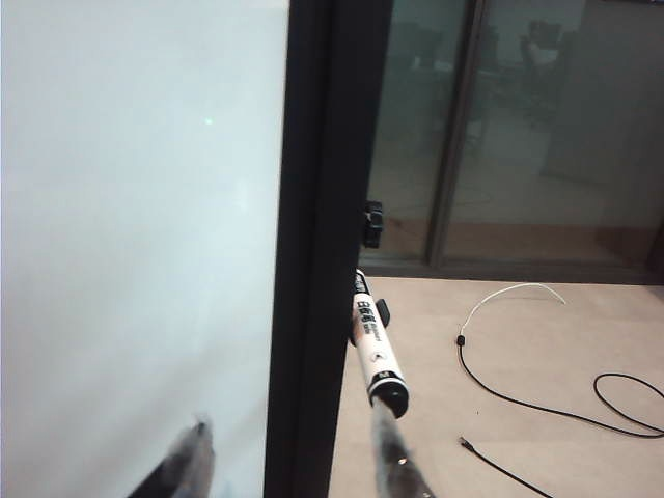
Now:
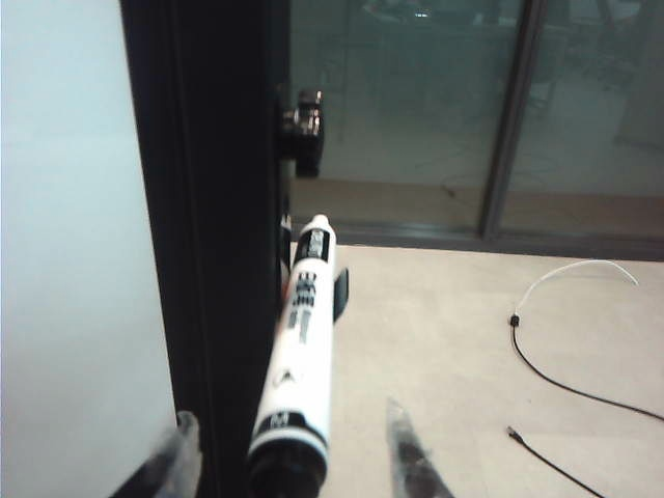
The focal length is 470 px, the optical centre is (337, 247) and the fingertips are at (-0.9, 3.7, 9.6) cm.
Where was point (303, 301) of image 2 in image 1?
[368, 318]
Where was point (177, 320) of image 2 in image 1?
[284, 334]
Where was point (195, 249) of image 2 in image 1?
[310, 289]
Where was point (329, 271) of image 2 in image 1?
[372, 299]
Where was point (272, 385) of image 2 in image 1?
[370, 361]
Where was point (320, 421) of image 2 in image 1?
[401, 375]
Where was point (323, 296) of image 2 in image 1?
[375, 314]
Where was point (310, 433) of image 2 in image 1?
[399, 379]
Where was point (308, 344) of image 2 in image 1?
[382, 341]
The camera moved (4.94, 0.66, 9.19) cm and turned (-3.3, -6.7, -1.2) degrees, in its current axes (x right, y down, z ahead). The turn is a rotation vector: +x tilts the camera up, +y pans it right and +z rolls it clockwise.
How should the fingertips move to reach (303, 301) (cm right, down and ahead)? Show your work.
Same point in image 1: (368, 318)
Lens distortion: small
With the camera's turn undone = (368, 318) rotated by (3.3, 6.7, 1.2) degrees = (422, 293)
Shift in x = 422 - 303 = 119 px
Pixels from centre = 422 - 337 = 85 px
Depth = (focal length * move right - pixels from centre * move ahead) / shift = (470 * 4.94 - 85 * 9.19) / 119 = (2321.8 - 781.15) / 119 = 1540.65 / 119 = 12.9 cm
Right of the camera = (x - centre x) * depth / focal length = (303 - 337) * 12.9 / 470 = -0.9 cm
Down from the camera = (y - centre y) * depth / focal length = (301 - 247) * 12.9 / 470 = 1.5 cm
Offset = (right, down, depth) - fingertips = (-0.9, 1.5, 12.9) - (-0.9, 3.7, 9.6) = (0.0, -2.2, 3.3) cm
Would the fingertips close on that exact spot? no
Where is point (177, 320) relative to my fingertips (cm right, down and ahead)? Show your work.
Same point in image 1: (284, 334)
Lens distortion: small
With the camera's turn undone = (284, 334) rotated by (3.3, 6.7, 1.2) degrees = (338, 305)
Shift in x = 338 - 177 = 161 px
Pixels from centre = 338 - 337 = 1 px
Depth = (focal length * move right - pixels from centre * move ahead) / shift = (470 * 4.94 - 1 * 9.19) / 161 = (2321.8 - 9.19) / 161 = 2312.61 / 161 = 14.4 cm
Right of the camera = (x - centre x) * depth / focal length = (177 - 337) * 14.4 / 470 = -4.9 cm
Down from the camera = (y - centre y) * depth / focal length = (320 - 247) * 14.4 / 470 = 2.2 cm
Offset = (right, down, depth) - fingertips = (-4.9, 2.2, 14.4) - (-0.9, 3.7, 9.6) = (-4.0, -1.5, 4.8) cm
Would the fingertips close on that exact spot? no
